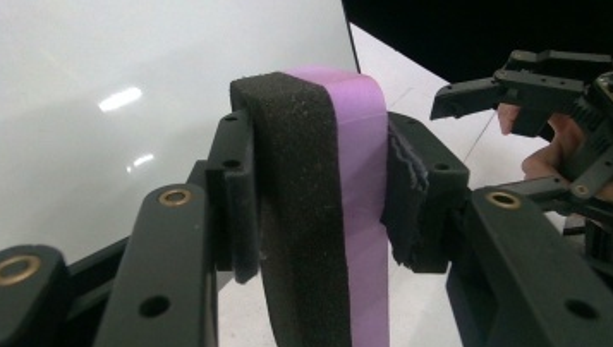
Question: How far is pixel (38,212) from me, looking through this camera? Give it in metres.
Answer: 0.139 m

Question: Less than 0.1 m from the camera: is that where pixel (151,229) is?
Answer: yep

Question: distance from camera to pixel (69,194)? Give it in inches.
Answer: 5.8 in

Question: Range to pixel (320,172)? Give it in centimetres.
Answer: 9.7 cm

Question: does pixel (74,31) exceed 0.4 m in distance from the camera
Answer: nope

